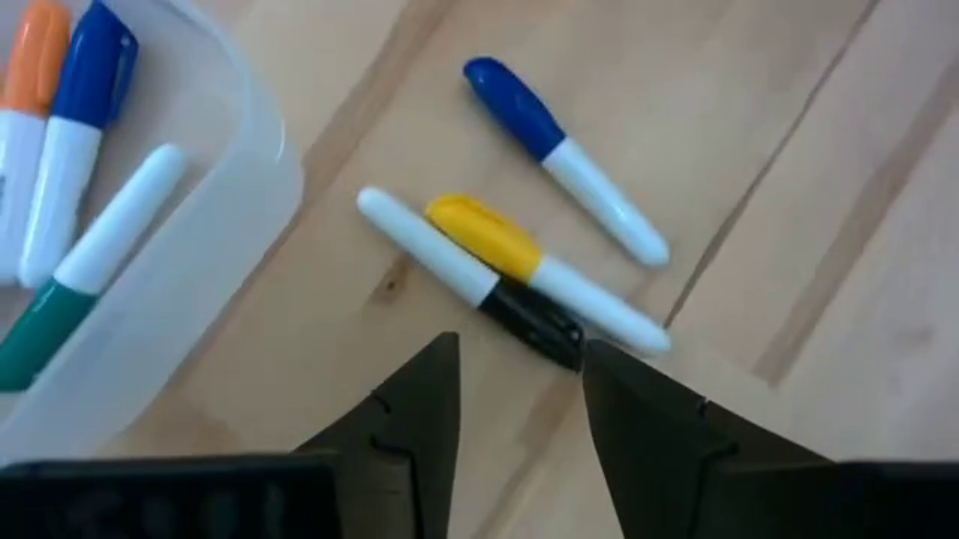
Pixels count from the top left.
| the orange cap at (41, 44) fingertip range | 168 mm |
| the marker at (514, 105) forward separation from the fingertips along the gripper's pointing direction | 62 mm |
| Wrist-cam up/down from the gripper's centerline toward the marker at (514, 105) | up |
